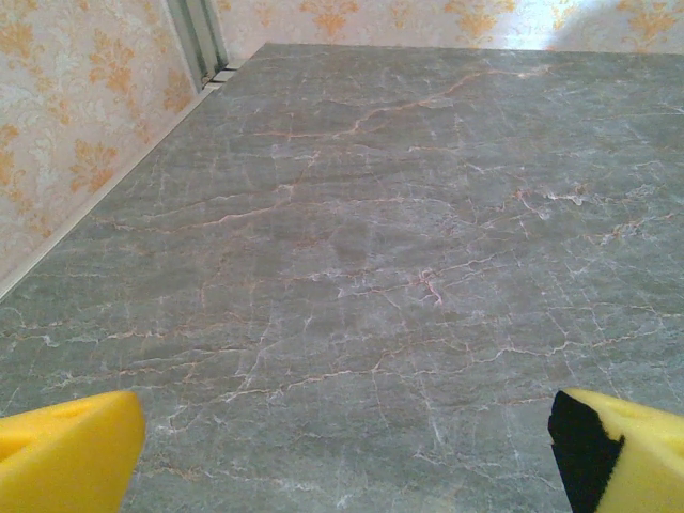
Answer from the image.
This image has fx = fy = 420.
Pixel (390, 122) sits 321 mm from the camera.
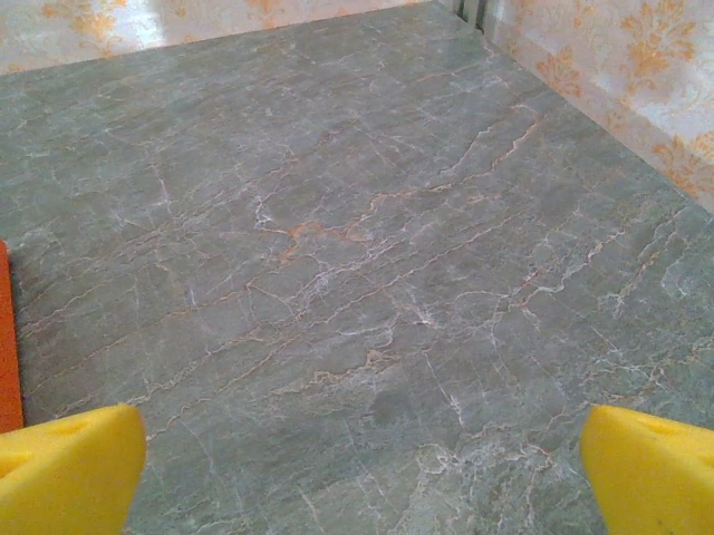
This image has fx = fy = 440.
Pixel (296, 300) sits 199 mm from the camera.
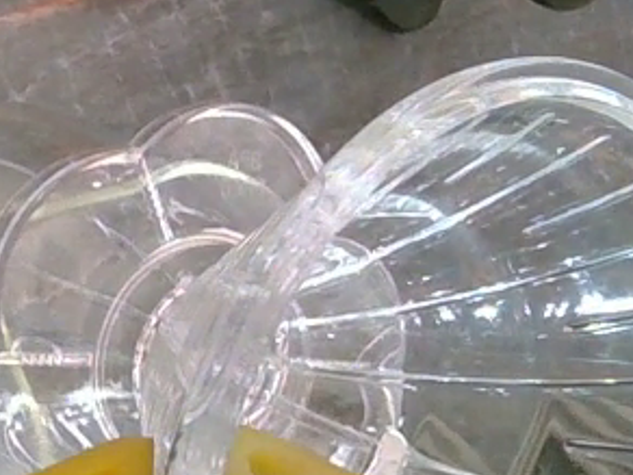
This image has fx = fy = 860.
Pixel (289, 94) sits 334 mm from the camera.
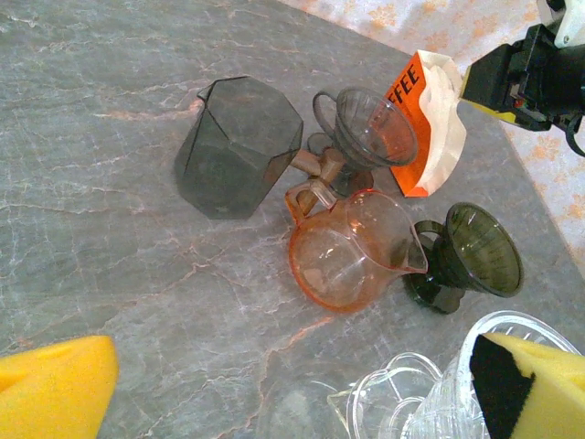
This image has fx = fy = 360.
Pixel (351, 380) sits 317 mm from the camera.
